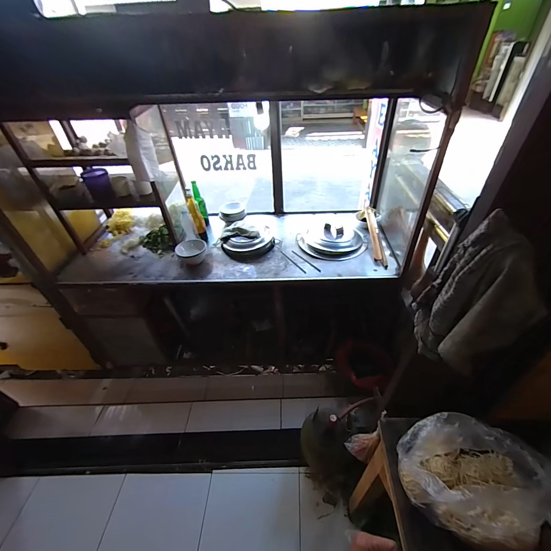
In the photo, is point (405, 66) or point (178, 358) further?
point (178, 358)

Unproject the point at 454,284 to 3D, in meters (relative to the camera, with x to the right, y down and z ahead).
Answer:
(0.320, 0.019, 0.484)

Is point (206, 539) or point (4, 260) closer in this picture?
point (206, 539)

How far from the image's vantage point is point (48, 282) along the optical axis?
4.948ft

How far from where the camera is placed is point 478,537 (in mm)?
431

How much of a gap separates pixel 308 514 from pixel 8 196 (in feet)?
6.476

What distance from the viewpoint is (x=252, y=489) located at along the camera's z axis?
1175 millimetres

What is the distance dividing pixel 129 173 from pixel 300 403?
1.530 metres

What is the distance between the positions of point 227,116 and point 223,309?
4.090 ft

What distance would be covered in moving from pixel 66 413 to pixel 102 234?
1.077 m

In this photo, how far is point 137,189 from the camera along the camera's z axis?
1.508m

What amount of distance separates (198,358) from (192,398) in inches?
12.89

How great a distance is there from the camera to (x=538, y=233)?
488mm

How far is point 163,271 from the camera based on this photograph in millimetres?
1542

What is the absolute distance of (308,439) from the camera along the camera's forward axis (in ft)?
3.791

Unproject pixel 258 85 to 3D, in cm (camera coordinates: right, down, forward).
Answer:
(-6.3, -76.3, 121.8)

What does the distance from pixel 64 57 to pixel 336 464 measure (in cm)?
184.0

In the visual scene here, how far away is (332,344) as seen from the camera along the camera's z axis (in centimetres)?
179.2

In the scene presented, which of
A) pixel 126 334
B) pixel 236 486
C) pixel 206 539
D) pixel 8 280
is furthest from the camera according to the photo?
pixel 126 334

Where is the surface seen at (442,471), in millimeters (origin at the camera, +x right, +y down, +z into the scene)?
(340, 400, 524)

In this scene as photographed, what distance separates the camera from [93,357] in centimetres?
188.9

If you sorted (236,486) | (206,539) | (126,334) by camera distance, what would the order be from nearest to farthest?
(206,539), (236,486), (126,334)

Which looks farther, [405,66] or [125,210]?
[125,210]
